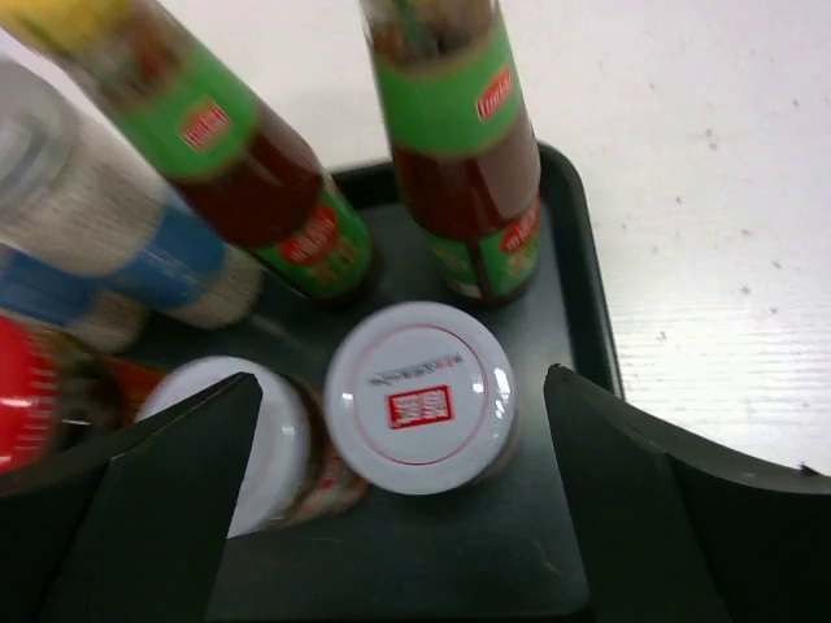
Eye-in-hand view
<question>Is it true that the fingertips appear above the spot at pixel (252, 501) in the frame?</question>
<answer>Yes.</answer>
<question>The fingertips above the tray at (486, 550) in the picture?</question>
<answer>Yes.</answer>
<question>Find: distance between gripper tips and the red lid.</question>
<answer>~0.11 m.</answer>
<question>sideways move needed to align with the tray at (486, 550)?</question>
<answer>Right by 0.04 m.</answer>
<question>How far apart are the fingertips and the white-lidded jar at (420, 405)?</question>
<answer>~0.01 m.</answer>
